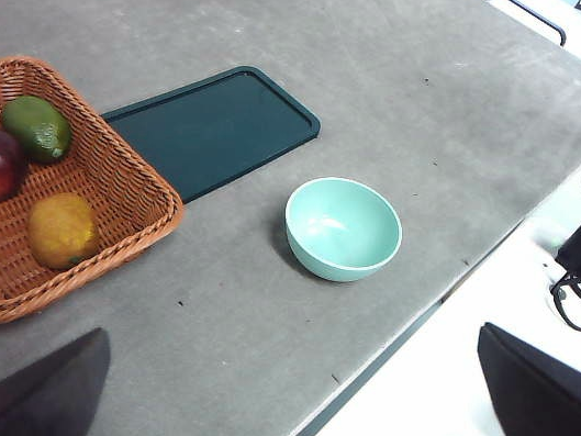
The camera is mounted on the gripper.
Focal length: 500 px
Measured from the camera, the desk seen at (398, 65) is eighty-one centimetres away.
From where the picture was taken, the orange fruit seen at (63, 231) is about forty-three centimetres away.
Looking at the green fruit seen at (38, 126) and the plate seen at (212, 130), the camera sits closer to the green fruit.
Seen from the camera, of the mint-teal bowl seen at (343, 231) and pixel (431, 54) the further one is pixel (431, 54).
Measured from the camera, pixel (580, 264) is fifty-seven centimetres away.
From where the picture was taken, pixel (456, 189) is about sixty-five centimetres away.
